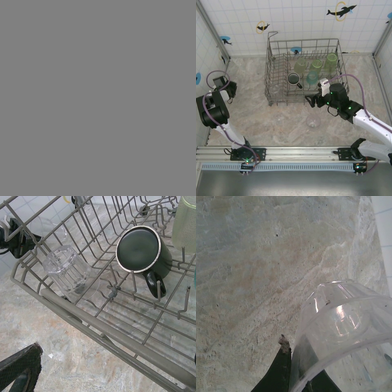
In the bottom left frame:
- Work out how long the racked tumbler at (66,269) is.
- 3.9 in
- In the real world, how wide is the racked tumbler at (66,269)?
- 2.6 in
